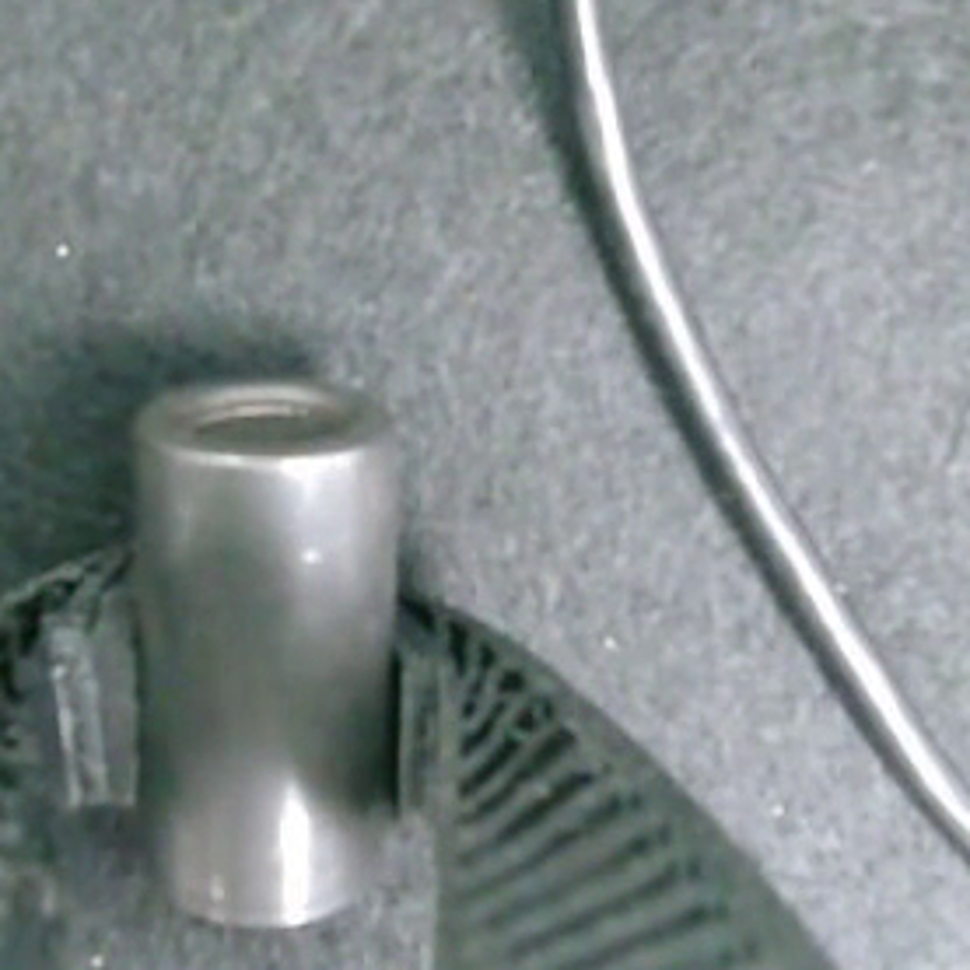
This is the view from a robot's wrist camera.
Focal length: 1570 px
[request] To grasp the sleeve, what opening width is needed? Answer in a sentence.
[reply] From the image, the width of the sleeve is estimated at 1.8 centimeters.
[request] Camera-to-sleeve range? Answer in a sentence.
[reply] The camera depth at the sleeve is 10.8 centimeters.
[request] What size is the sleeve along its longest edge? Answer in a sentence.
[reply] Along its longest axis, the sleeve measures 3.9 centimeters.
